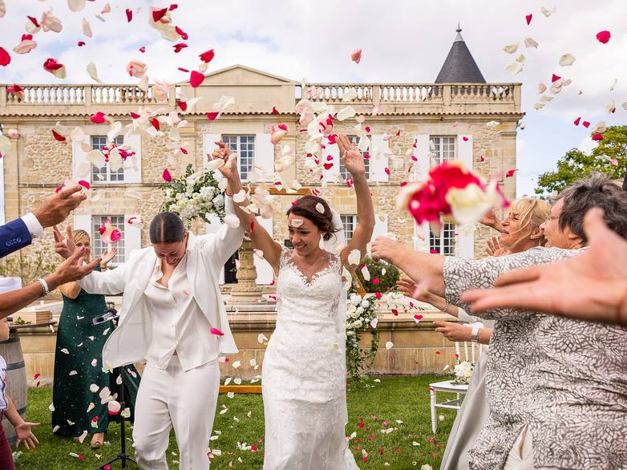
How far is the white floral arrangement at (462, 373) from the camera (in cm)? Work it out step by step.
Opposite edges: (463, 361), (463, 384)
Actual size ≈ 22.7 cm
Size in the image = 384 - 361 = 23 px
Focal length ≈ 590 px
Distance from the camera = focal length * actual size / size in the image = 590 * 22.7 / 23 = 582.3 cm
